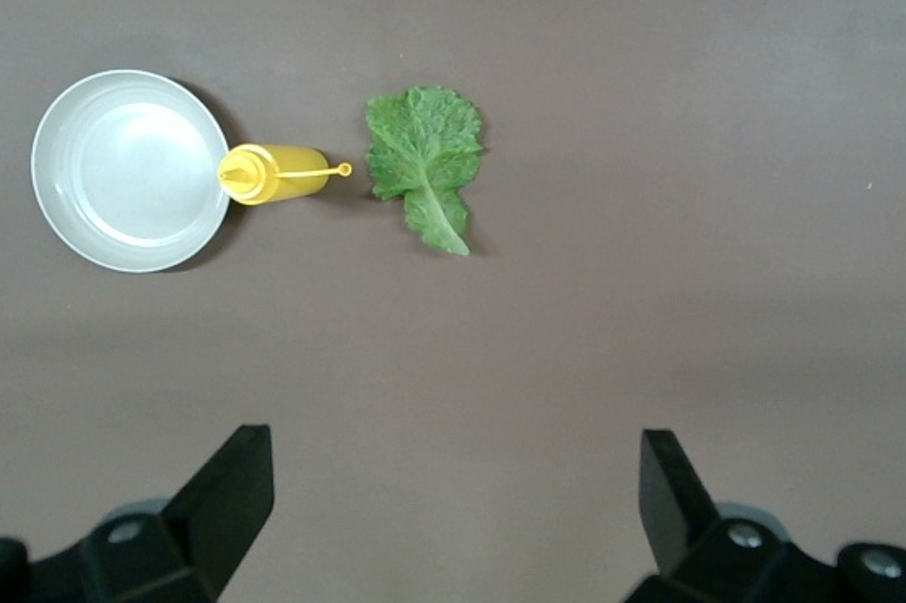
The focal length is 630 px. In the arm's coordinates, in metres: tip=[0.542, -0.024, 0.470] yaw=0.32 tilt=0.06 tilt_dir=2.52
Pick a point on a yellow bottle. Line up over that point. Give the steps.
Yellow bottle: pixel (256, 173)
Where the gripper would land: (503, 241)
Offset right in the image ≈ -0.185 m
Offset up in the image ≈ 0.072 m
Image right, in the arm's axes = (cos(yaw), sin(yaw)) = (cos(0.32), sin(0.32)) = (0.949, 0.315)
Image up, in the arm's axes = (-sin(yaw), cos(yaw)) = (-0.315, 0.949)
Move = offset right · image right + offset up · image up = -0.185 · (0.949, 0.315) + 0.072 · (-0.315, 0.949) = (-0.198, 0.010) m
Goal = tip + move = (0.542, -0.024) + (-0.198, 0.010) = (0.344, -0.014) m
Length of the move = √((-0.198)² + 0.010²) = 0.198 m
Lined up to begin with (within 0.02 m)? 0.198 ≥ 0.02, so no
